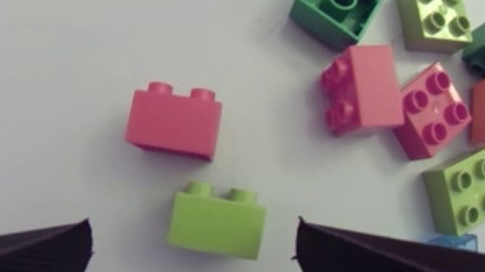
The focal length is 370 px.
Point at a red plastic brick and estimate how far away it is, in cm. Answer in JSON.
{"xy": [172, 120], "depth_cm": 12.7}
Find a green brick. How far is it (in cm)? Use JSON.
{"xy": [217, 225], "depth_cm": 12.1}
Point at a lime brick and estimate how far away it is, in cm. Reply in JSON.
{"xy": [461, 184], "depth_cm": 13.0}
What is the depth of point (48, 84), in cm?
16.5
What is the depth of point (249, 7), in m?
0.164
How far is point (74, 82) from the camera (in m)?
0.164
